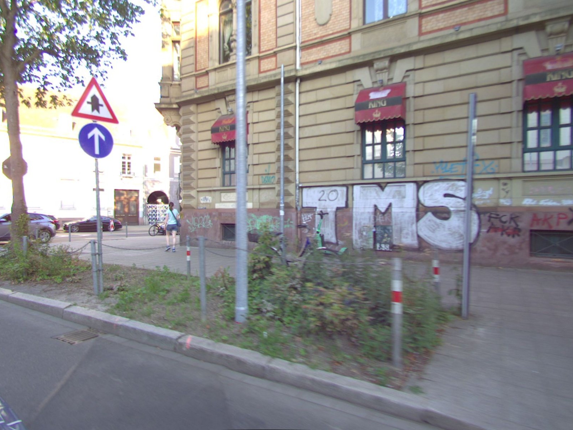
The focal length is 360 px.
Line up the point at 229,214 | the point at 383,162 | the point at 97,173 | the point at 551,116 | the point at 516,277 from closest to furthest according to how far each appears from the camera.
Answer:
the point at 516,277 → the point at 551,116 → the point at 383,162 → the point at 229,214 → the point at 97,173

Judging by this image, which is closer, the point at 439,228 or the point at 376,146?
the point at 439,228

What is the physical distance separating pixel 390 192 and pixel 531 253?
10.4ft

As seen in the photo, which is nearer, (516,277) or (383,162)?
(516,277)

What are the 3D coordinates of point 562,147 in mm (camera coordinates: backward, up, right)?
(-7607, 1348, 5624)

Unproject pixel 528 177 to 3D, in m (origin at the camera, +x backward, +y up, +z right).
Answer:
(-7.73, 0.77, 5.04)

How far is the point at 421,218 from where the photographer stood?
8.72 metres

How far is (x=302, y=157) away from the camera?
33.9 feet

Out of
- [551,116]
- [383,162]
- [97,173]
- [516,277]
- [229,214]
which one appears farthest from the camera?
[97,173]

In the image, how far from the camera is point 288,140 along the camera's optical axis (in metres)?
10.4

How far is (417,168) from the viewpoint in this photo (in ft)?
29.0

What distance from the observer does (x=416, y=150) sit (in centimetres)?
886

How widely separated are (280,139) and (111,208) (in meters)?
29.9

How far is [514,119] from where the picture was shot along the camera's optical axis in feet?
25.9

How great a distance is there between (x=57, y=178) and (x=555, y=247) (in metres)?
35.9

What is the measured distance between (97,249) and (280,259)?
9394 millimetres

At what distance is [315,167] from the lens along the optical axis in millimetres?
10190

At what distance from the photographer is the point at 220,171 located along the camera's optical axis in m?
11.9

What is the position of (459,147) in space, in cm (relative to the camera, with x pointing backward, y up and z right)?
(-844, 151, 397)

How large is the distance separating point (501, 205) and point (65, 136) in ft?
116

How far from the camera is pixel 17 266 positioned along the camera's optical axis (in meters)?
7.24

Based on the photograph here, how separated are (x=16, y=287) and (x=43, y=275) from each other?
58cm
